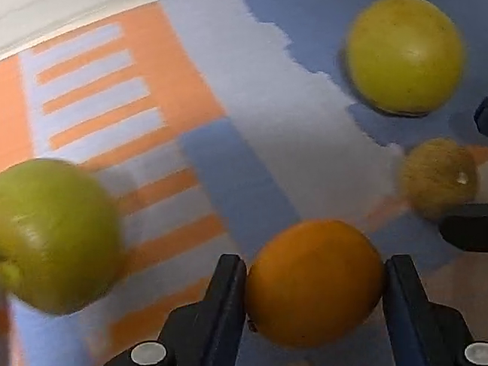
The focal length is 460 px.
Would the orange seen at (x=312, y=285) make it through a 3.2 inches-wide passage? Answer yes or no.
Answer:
yes
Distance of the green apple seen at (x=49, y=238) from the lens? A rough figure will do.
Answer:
about 11 centimeters
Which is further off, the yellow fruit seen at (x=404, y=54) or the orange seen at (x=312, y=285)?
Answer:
the yellow fruit
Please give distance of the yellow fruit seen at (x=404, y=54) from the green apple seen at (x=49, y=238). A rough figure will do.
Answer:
about 14 centimeters
